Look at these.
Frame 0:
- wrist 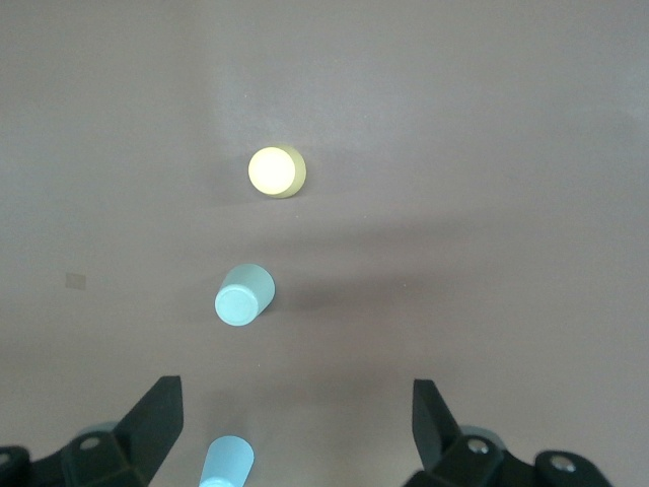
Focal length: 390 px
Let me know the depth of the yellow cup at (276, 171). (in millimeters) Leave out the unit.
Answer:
473
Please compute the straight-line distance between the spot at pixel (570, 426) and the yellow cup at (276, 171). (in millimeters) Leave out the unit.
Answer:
608
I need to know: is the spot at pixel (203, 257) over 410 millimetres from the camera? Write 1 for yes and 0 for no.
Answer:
1
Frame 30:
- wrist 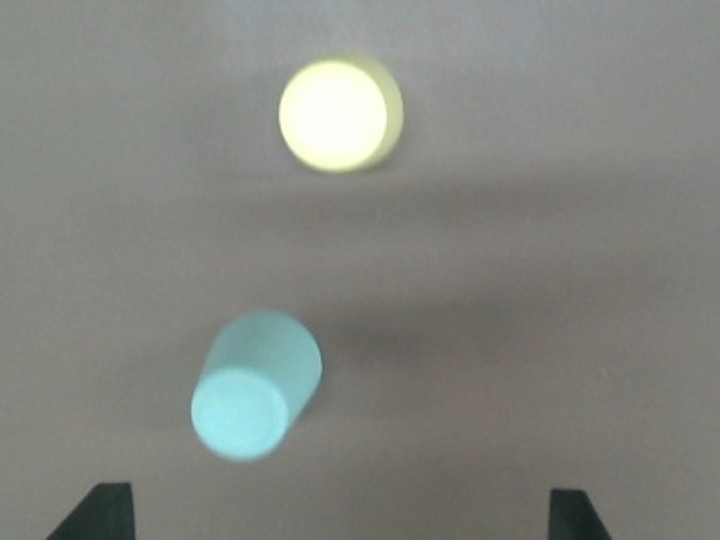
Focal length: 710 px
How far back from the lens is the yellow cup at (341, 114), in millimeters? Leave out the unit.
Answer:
364
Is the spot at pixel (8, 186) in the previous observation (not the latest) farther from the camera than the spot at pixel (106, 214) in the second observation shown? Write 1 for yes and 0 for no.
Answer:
1
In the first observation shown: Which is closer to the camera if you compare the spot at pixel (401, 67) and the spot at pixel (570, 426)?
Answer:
spot at pixel (401, 67)
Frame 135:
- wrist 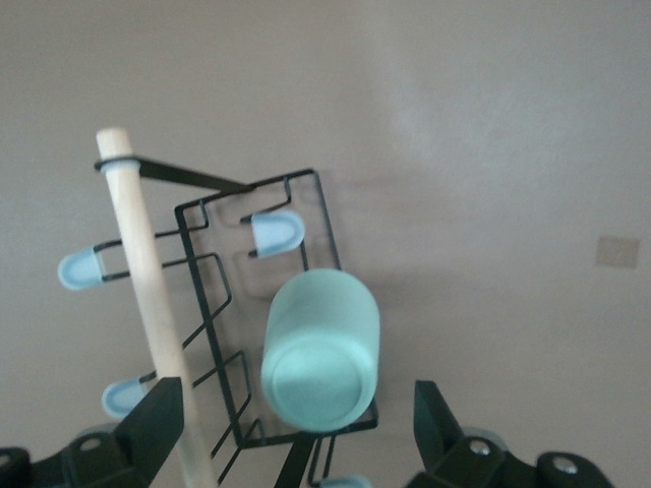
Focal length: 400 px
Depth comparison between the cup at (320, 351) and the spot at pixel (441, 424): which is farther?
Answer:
cup at (320, 351)
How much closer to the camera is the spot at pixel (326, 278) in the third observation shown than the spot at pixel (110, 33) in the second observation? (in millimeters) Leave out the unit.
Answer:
188
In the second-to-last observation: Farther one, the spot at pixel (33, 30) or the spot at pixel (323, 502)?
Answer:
spot at pixel (323, 502)
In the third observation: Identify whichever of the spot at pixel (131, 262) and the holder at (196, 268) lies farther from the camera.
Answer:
holder at (196, 268)
